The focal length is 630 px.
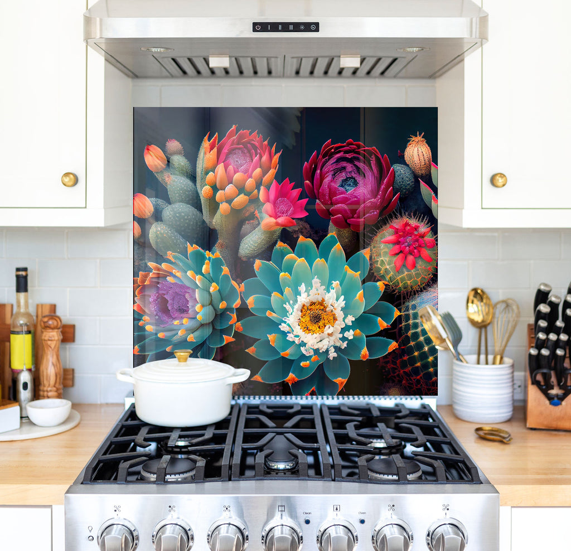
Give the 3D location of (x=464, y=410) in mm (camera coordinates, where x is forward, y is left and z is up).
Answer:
(1917, -547, -414)

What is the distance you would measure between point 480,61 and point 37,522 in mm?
1580

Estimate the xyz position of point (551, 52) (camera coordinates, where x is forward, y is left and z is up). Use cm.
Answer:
(164, -70, 58)

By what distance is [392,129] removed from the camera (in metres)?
2.04

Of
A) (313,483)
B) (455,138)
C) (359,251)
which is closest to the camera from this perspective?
(313,483)

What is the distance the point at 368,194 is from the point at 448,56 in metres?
0.52

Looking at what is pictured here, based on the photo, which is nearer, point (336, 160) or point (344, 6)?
point (344, 6)

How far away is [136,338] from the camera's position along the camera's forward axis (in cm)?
210

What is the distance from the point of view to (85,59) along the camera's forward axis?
5.42 feet

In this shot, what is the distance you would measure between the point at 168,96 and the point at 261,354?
899 mm

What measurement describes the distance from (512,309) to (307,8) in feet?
3.78

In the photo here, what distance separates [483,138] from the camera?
65.2 inches

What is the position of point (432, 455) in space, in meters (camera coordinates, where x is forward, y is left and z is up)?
(1.58, -0.37, -0.46)

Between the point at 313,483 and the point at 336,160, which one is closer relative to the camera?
the point at 313,483

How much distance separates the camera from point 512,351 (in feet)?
6.92

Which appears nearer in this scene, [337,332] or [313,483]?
[313,483]

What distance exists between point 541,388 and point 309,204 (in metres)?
0.90

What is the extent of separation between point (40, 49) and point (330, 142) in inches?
35.3

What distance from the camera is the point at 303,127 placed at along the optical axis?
6.68 ft

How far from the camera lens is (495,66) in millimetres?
1645

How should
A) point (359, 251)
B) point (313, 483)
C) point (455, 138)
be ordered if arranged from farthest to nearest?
1. point (359, 251)
2. point (455, 138)
3. point (313, 483)

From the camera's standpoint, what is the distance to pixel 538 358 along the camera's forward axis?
6.03 ft

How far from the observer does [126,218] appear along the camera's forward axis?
1980mm
